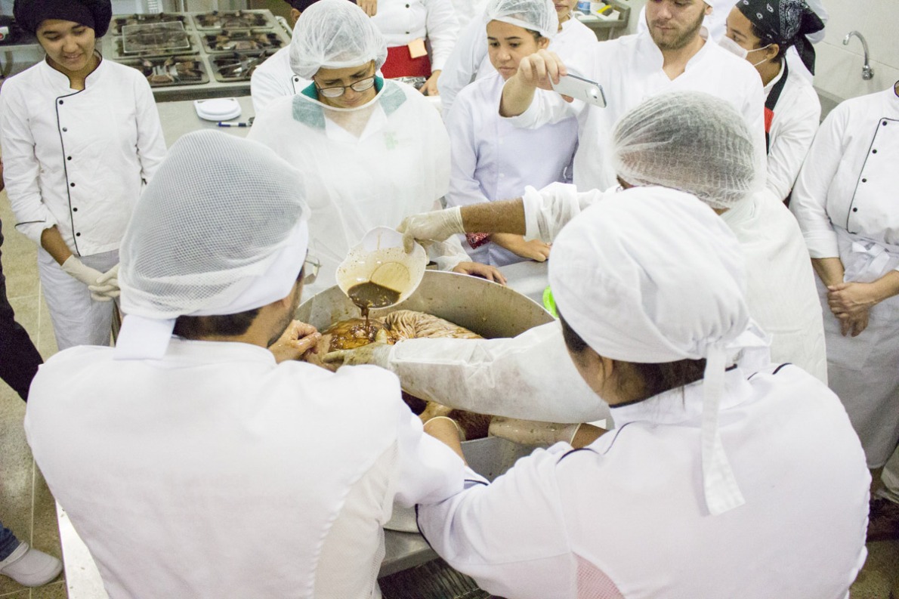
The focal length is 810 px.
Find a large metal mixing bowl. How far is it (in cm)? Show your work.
Location: (441, 303)
Endpoints: (301, 305), (548, 312)
Size in the image = sqrt((548 - 301)^2 + (312 - 305)^2) = 247 px
Actual size: about 46.8 cm
Depth = focal length * actual size / size in the image = 810 * 46.8 / 247 = 153.5 cm
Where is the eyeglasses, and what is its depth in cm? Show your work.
Location: (342, 88)
Endpoints: (319, 93), (374, 83)
Size in the image = sqrt((374 - 319)^2 + (93 - 83)^2) = 56 px
Actual size: about 11.7 cm
Depth = focal length * actual size / size in the image = 810 * 11.7 / 56 = 169.2 cm
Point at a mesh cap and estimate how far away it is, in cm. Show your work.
Location: (213, 234)
Endpoints: (118, 344), (279, 159)
Size in the image = sqrt((279 - 118)^2 + (344 - 159)^2) = 245 px
Actual size: about 29.1 cm
Depth = focal length * actual size / size in the image = 810 * 29.1 / 245 = 96.2 cm
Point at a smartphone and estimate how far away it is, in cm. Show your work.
Location: (581, 90)
Endpoints: (554, 84), (605, 99)
Size in the image = sqrt((605 - 554)^2 + (99 - 84)^2) = 53 px
Actual size: about 11.4 cm
Depth = focal length * actual size / size in the image = 810 * 11.4 / 53 = 174.2 cm
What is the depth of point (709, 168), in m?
1.298
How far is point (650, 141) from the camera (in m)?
1.335
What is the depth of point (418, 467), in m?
1.054
